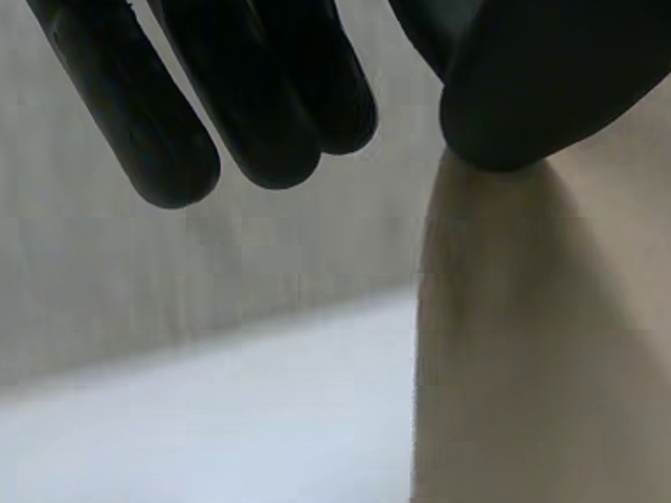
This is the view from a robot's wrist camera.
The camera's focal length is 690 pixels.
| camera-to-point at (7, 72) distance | 50.1 cm |
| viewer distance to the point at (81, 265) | 55.1 cm |
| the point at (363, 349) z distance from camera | 56.3 cm |
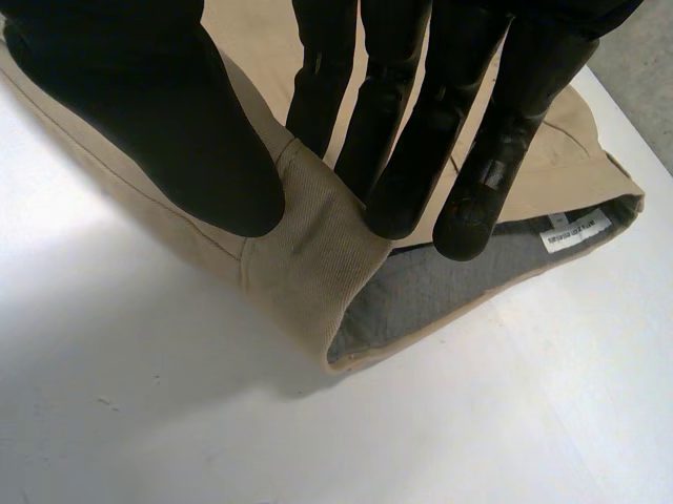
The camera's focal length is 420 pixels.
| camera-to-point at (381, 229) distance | 12.0 cm |
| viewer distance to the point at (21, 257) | 13.7 cm |
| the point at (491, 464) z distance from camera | 19.3 cm |
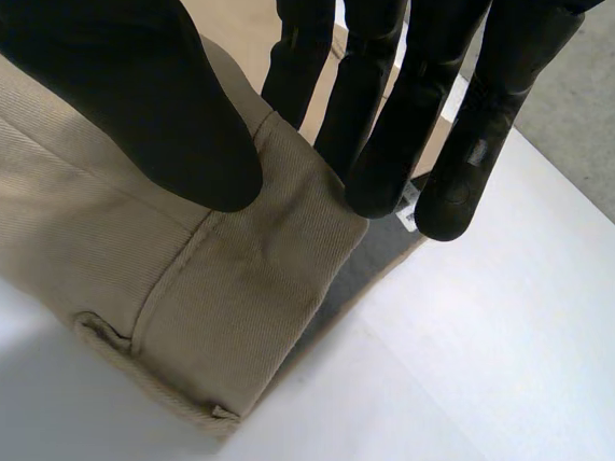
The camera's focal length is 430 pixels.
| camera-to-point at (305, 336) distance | 19.7 cm |
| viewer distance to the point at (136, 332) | 13.9 cm |
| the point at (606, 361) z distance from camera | 33.8 cm |
